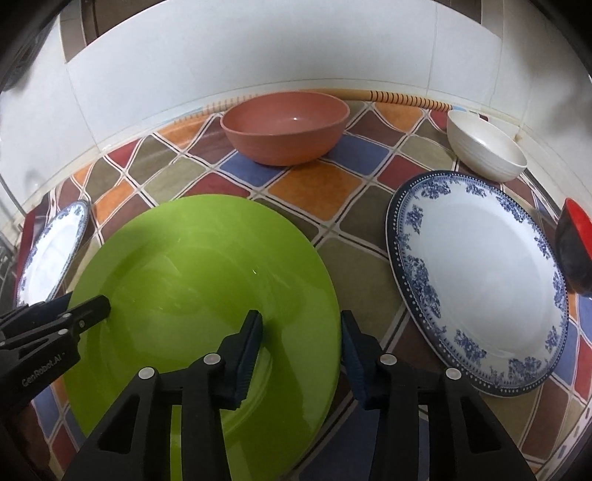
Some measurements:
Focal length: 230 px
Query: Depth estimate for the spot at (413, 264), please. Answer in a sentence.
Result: From the lens, the spot at (413, 264) is about 13.2 centimetres away.
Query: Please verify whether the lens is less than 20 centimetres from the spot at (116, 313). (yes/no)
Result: yes
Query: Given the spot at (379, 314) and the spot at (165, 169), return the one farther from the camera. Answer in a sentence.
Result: Of the spot at (379, 314) and the spot at (165, 169), the more distant from the viewpoint is the spot at (165, 169).
